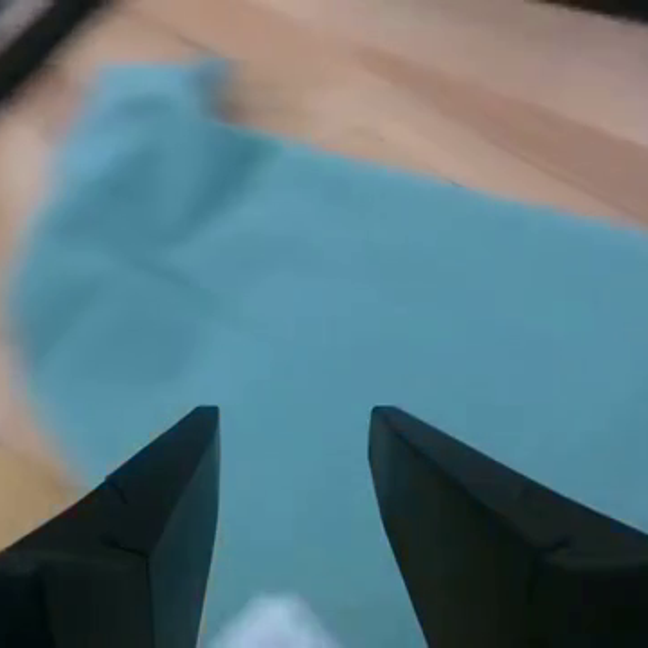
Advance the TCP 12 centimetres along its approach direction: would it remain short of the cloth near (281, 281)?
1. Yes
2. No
1. Yes
